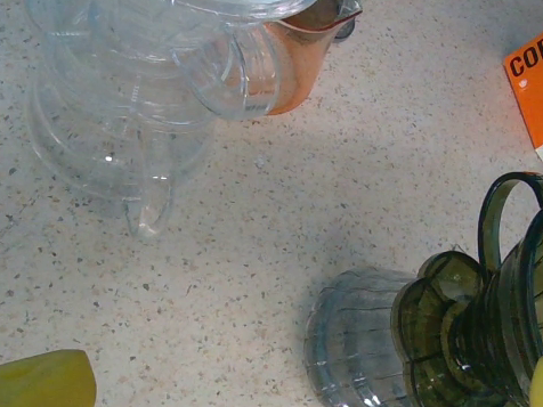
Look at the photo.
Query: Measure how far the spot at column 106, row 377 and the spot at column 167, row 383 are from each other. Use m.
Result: 0.032 m.
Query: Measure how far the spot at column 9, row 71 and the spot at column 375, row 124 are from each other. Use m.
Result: 0.269 m.
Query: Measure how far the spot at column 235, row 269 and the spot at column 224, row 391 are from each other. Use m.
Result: 0.073 m.
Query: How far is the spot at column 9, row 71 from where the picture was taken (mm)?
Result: 275 mm.
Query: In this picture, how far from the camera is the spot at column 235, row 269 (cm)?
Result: 28.7 cm.
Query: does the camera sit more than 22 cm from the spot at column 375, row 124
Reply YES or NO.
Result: YES.
